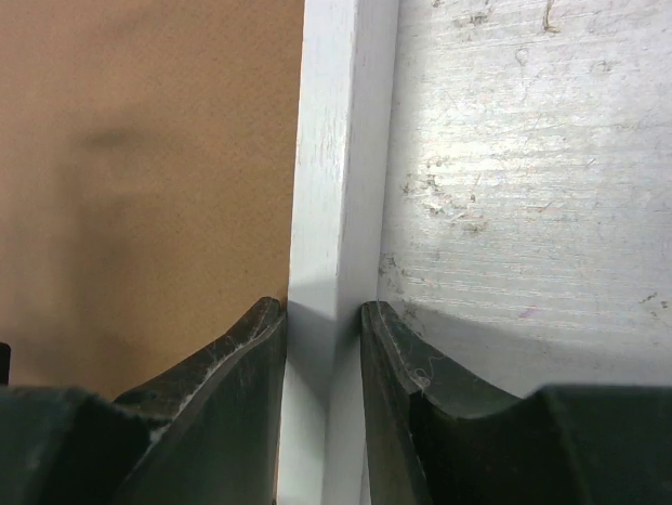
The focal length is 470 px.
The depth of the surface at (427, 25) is 14.1 cm.
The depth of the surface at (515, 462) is 3.5 cm.
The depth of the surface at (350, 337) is 14.2 cm.
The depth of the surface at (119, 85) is 19.7 cm.
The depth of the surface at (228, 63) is 16.7 cm.
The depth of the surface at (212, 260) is 17.5 cm.
